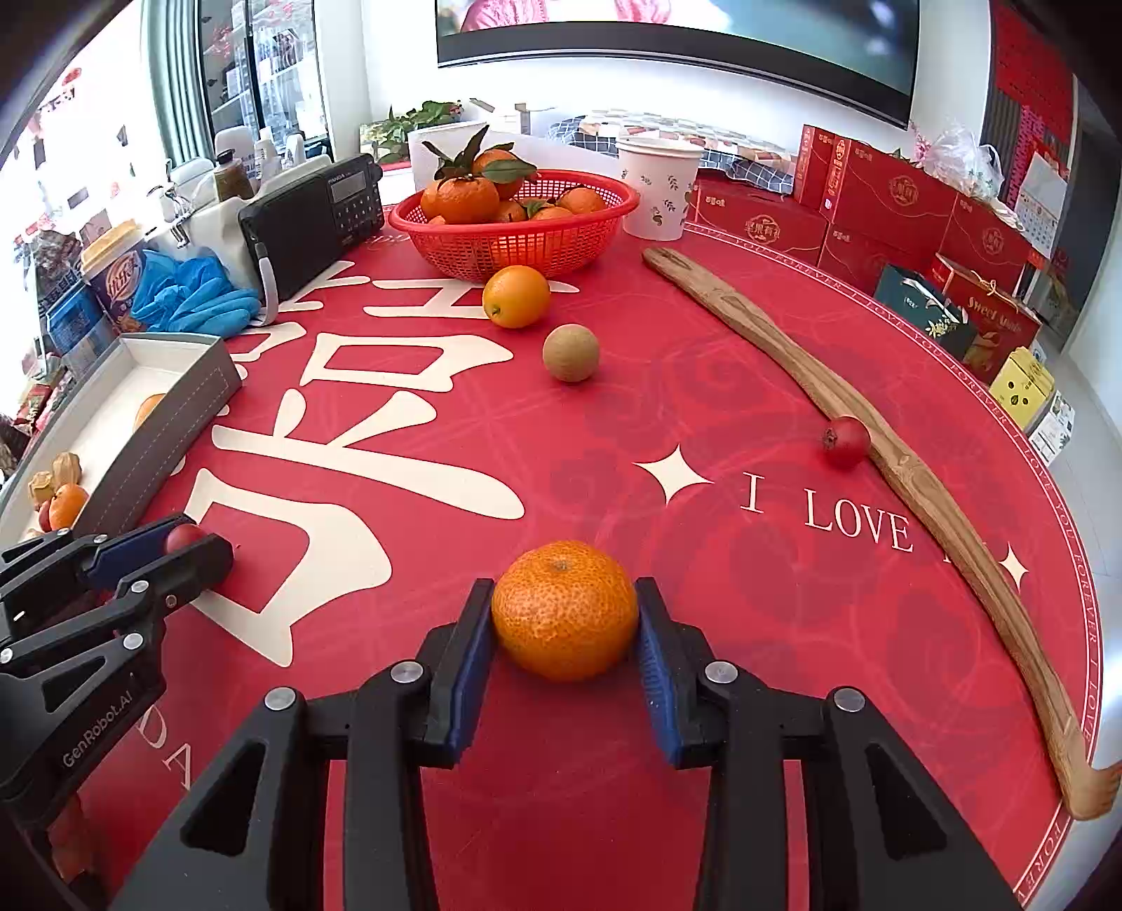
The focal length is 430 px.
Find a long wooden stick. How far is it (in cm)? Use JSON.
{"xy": [915, 481], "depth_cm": 14.4}
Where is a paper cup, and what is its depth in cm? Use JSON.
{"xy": [660, 186], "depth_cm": 26.6}
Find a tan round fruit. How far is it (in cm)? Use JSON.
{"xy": [570, 353], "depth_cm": 17.3}
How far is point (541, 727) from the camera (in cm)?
10.3
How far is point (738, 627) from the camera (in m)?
0.120
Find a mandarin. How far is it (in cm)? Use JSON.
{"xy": [565, 608], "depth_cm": 9.2}
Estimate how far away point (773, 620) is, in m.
0.121
